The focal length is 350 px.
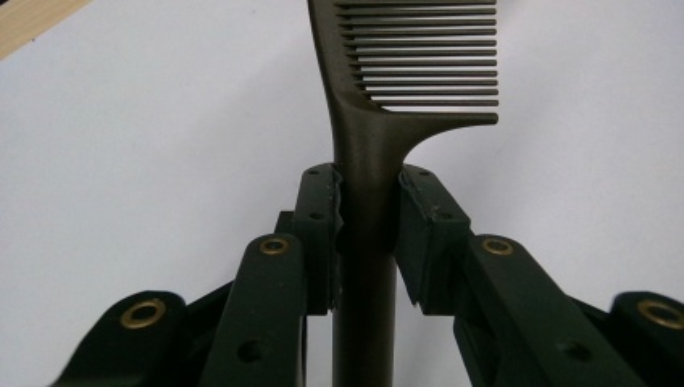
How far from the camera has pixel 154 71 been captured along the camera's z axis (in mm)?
223

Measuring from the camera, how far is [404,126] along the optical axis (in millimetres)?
96

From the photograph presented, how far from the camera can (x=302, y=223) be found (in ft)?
0.251

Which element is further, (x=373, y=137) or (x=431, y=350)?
(x=431, y=350)

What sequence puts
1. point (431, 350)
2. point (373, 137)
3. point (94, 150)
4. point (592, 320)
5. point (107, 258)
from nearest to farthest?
point (592, 320) < point (373, 137) < point (431, 350) < point (107, 258) < point (94, 150)

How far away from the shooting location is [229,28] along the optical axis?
234 millimetres

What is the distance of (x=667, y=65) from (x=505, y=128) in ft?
0.347

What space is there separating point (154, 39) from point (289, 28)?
0.304ft

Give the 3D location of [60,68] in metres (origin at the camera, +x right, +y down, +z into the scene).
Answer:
(-0.186, -0.082, 0.230)

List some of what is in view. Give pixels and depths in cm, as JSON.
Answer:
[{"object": "comb", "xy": [367, 137], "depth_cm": 9.6}]

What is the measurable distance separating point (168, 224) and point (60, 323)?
6.4 centimetres

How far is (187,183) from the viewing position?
188 millimetres

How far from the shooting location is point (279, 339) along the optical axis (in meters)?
0.050

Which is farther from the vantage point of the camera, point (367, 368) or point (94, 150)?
point (94, 150)

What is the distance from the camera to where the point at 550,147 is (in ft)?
0.603

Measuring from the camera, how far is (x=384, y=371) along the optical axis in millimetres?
104

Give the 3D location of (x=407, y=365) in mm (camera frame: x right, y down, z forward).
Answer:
(28, 73, 147)

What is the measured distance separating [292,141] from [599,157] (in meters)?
0.162
